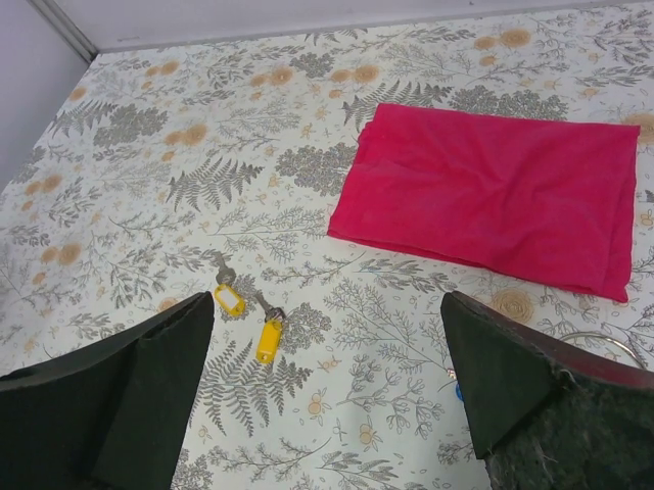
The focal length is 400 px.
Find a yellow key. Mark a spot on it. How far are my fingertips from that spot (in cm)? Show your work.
Where the fingertips would meet: pixel (328, 299), depth ≈ 14.9 cm
Yellow key: pixel (271, 334), depth ≈ 44.5 cm
Ahead = object depth − fingertip depth = 44.5 − 14.9 = 29.6 cm
Right of the fingertips ≈ -6.5 cm
Down from the fingertips ≈ 7.6 cm
Straight-line distance = √(ahead² + right² + down²) = √(29.6² + (-6.5)² + 7.6²) = 31.2 cm
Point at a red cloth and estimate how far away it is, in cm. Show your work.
Location: (521, 198)
Edges: (343, 187), (632, 214)
Apparent span = √((632 − 343)² + (214 − 187)²) = 290 px
Physical span ≈ 30.0 cm
Depth = focal length × physical span / apparent span = 400 × 30.0 / 290 = 41.4 cm
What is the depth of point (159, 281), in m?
0.528
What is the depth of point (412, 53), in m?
0.605
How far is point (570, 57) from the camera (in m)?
0.522
